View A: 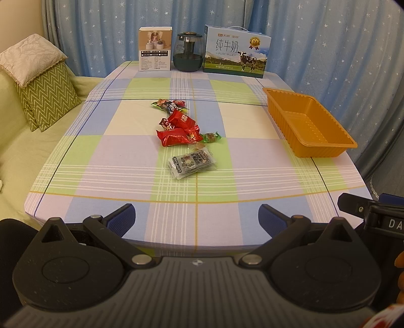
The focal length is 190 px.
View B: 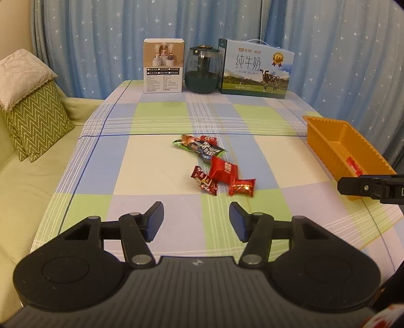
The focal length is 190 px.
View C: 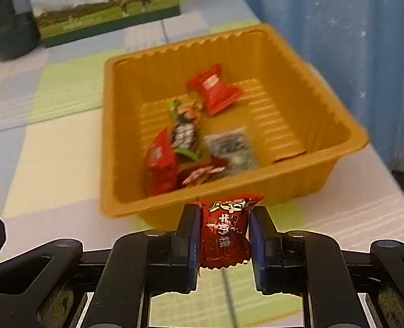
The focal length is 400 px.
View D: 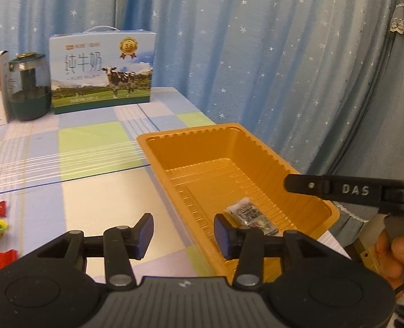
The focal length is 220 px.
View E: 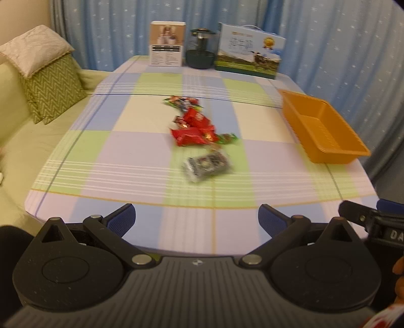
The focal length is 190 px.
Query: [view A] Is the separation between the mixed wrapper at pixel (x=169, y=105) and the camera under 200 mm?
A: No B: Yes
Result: A
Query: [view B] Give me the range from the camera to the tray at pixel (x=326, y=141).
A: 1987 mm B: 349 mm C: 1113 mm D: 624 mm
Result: B
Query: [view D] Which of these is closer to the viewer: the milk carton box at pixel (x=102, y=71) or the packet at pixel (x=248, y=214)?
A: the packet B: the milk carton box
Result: A
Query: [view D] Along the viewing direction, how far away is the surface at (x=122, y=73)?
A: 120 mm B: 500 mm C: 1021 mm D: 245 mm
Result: B
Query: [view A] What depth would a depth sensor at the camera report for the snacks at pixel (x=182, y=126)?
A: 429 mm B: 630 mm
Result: A
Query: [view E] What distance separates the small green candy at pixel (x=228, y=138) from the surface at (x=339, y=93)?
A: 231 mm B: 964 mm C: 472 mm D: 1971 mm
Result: B
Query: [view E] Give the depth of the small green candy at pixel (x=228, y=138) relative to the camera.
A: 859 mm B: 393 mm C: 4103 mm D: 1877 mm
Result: B
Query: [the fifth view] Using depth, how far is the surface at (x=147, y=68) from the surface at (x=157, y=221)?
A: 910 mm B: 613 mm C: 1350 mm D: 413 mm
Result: B
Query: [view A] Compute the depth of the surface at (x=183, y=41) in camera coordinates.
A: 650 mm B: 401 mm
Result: A
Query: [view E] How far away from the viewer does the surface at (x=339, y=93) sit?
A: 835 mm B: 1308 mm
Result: A
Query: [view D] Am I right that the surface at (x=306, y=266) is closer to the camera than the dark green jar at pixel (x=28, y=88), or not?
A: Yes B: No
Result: A
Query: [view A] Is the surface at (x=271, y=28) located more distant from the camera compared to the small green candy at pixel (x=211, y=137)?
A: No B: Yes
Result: B
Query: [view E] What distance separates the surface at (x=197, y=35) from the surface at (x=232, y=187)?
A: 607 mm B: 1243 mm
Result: A
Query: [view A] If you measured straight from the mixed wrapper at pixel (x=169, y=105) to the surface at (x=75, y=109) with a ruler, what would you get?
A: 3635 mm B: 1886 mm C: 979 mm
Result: C
